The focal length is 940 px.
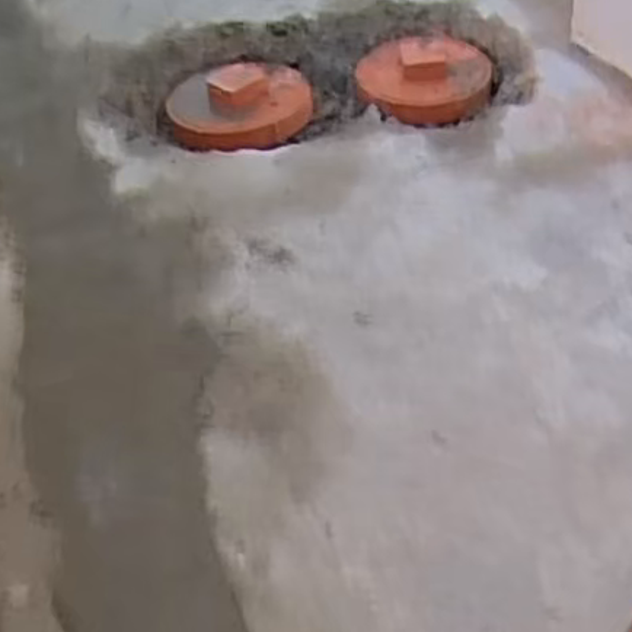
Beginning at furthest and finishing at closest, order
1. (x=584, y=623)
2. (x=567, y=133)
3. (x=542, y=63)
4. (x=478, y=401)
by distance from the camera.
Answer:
(x=542, y=63) → (x=567, y=133) → (x=478, y=401) → (x=584, y=623)

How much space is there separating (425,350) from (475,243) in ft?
0.45

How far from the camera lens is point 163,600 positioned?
660 mm

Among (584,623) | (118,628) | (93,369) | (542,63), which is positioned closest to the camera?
(584,623)

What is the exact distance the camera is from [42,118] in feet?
3.49

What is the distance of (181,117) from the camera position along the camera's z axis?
1111mm

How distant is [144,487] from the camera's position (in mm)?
722

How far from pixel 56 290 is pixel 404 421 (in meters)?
0.36

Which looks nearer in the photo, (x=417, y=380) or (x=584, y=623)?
(x=584, y=623)

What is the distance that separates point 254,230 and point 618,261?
13.51 inches

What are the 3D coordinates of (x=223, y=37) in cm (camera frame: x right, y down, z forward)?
(-12.3, -37.1, 123.7)

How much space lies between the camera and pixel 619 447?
682 millimetres

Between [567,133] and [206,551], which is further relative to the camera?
[567,133]

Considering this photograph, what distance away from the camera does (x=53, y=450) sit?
74.7 centimetres

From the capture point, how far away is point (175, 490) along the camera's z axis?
721 millimetres

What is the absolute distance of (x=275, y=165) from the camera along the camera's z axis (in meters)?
0.98

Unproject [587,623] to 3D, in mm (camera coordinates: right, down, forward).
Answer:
(166, 186, 584)

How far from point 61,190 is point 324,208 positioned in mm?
271

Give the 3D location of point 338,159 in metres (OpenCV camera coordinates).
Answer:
(0.024, -0.164, 0.975)

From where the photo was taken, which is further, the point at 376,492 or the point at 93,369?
the point at 93,369

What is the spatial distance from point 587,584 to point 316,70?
0.79 meters

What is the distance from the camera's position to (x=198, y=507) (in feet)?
2.33

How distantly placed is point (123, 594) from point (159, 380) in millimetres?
179
